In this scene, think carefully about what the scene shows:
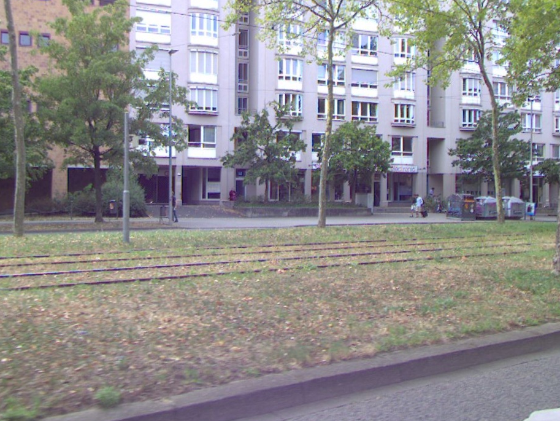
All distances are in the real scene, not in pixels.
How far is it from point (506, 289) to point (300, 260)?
4.46m

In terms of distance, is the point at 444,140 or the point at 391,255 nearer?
the point at 391,255

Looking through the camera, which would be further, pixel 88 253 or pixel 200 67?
pixel 200 67

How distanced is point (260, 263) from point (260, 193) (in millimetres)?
31450

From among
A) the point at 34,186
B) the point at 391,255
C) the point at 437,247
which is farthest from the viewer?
the point at 34,186

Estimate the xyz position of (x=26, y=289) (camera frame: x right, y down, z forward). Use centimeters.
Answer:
(-340, 102, 784)

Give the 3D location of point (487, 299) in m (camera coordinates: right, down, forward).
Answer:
(2.35, 0.97, 7.22)

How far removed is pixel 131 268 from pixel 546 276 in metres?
6.52

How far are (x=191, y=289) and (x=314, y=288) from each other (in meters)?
1.60

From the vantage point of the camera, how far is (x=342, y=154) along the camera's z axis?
42334mm

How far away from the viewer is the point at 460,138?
167 feet

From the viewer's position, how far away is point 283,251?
541 inches

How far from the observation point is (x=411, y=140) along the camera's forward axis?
53.8 meters

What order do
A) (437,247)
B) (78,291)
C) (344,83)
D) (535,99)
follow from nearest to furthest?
(78,291)
(437,247)
(344,83)
(535,99)

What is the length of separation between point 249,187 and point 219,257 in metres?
37.8

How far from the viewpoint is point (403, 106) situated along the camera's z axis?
56.5 metres

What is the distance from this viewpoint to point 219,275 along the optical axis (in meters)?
9.48

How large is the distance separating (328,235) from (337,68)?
3431cm

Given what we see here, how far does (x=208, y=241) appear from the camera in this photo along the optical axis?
15.8 metres

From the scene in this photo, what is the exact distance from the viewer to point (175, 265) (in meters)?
11.0

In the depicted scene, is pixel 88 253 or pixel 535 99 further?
pixel 535 99

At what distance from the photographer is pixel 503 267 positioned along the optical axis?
1003cm

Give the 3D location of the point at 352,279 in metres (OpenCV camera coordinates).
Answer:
(1.01, 0.94, 8.67)
